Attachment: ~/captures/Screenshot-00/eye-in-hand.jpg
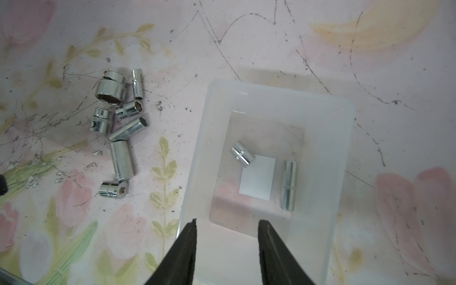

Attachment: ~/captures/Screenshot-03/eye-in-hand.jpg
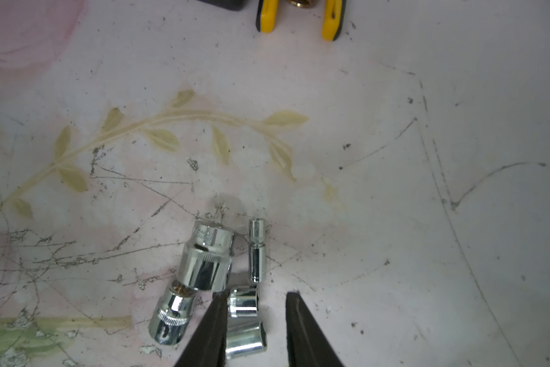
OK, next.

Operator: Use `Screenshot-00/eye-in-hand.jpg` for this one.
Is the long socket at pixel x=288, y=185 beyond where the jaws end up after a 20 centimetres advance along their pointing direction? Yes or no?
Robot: No
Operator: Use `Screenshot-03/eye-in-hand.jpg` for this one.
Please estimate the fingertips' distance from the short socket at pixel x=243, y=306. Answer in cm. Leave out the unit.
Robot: 4.0
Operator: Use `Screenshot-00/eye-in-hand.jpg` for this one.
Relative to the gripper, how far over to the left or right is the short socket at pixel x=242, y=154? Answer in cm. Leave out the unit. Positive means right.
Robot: 1.9
